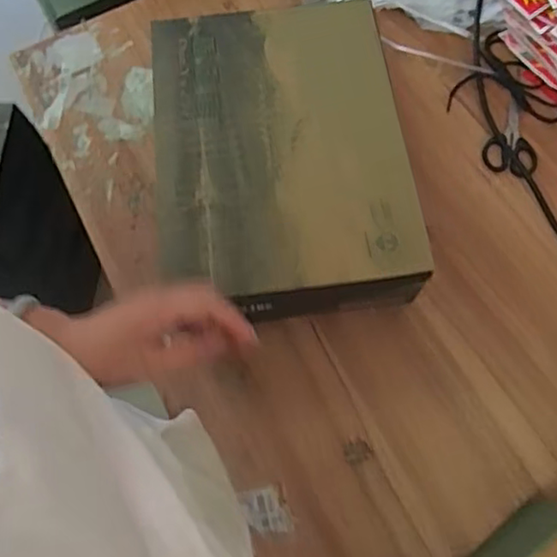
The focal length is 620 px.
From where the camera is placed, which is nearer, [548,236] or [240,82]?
[240,82]

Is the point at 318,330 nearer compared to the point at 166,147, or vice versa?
the point at 166,147

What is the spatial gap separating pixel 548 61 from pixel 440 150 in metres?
0.186

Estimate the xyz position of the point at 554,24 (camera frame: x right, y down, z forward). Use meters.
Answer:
(0.335, -0.309, 0.707)

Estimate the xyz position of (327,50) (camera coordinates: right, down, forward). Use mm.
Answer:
(60, -280, 724)

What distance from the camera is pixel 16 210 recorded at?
1.004 m

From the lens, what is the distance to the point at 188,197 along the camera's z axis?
601mm

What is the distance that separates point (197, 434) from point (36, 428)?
0.952 ft

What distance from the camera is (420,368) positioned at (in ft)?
2.254

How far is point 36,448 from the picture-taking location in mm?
267

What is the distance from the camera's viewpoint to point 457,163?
741 mm

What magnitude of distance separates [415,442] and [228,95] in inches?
15.79

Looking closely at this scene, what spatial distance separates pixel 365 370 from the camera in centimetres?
68.5

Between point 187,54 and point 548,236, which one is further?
point 548,236

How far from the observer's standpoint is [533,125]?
2.462 ft

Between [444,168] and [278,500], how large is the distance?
404mm

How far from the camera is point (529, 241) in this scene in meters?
0.728

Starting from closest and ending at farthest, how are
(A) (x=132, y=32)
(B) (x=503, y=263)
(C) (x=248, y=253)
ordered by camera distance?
1. (C) (x=248, y=253)
2. (B) (x=503, y=263)
3. (A) (x=132, y=32)

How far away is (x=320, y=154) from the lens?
2.003 ft

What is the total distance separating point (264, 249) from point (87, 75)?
0.403m

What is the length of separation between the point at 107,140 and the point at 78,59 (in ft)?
0.456

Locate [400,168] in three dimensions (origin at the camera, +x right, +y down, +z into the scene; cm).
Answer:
(11.6, -10.7, 58.2)

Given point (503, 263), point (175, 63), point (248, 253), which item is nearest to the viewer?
point (248, 253)
